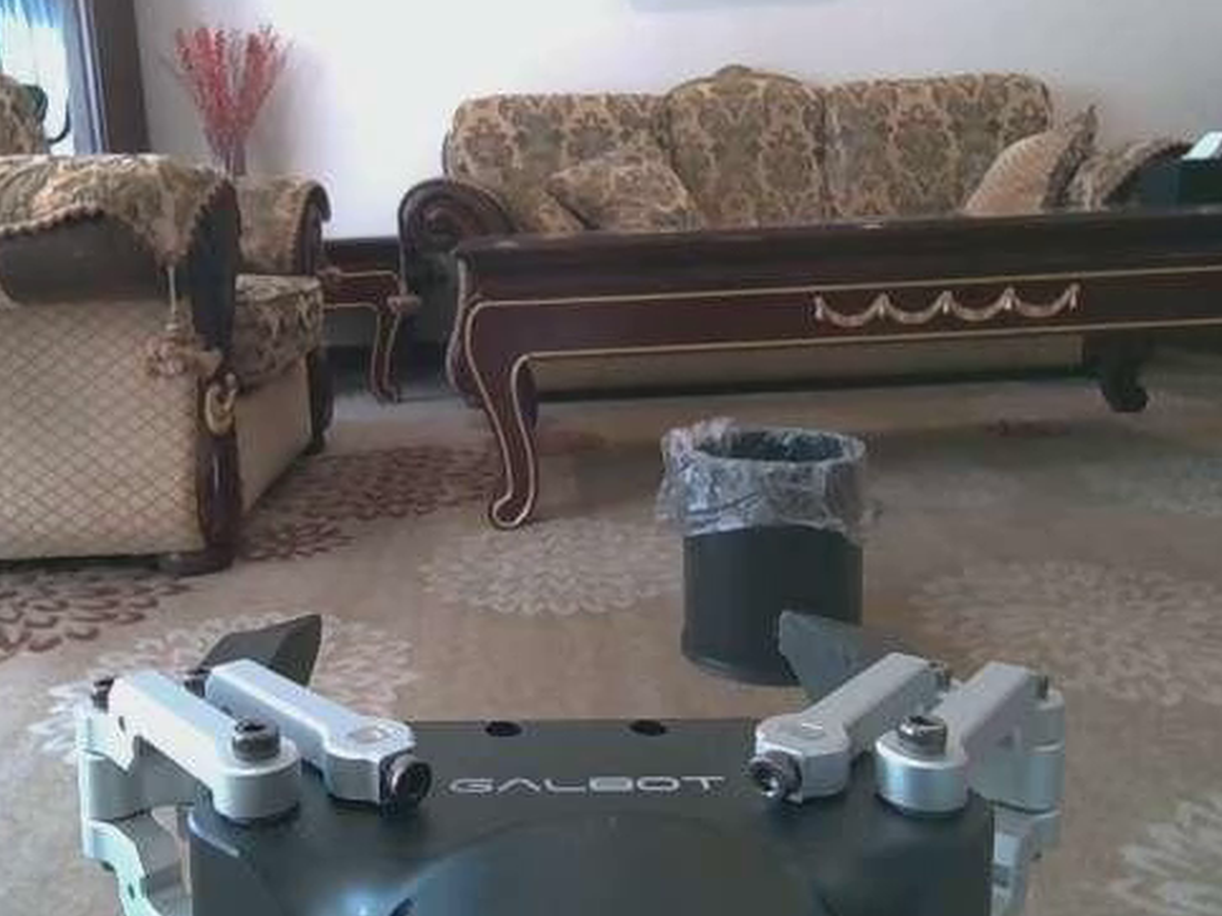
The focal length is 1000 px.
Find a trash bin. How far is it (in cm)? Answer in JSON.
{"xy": [765, 504], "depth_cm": 108.5}
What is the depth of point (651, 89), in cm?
366.0
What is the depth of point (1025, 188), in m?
2.967
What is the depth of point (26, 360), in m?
1.520
